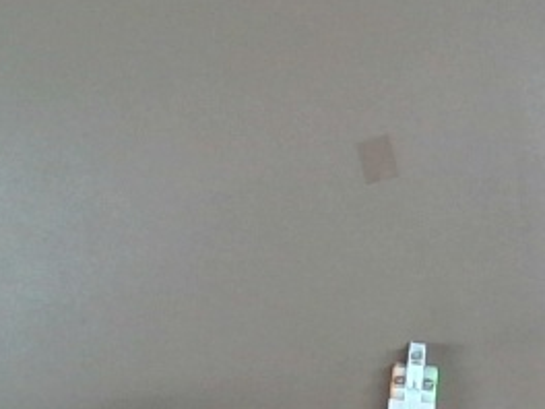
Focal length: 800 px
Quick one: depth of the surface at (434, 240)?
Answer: 536 mm.
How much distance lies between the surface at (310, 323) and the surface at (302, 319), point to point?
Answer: 6 mm.
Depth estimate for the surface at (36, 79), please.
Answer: 589 mm.
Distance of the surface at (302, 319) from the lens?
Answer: 550 mm.
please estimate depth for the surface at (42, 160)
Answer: 586 mm.
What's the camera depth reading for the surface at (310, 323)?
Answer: 548 mm.
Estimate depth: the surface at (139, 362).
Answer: 569 mm.
